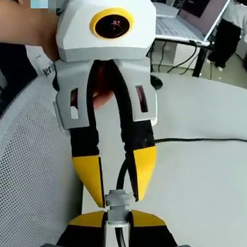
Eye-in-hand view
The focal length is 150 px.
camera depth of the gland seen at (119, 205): 10.2 centimetres
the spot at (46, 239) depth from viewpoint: 16.4 centimetres
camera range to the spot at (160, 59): 184.7 centimetres
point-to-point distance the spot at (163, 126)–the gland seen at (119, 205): 26.3 centimetres
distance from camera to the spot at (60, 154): 26.1 centimetres
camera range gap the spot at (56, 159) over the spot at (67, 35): 17.2 centimetres
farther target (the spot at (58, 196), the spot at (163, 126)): the spot at (163, 126)
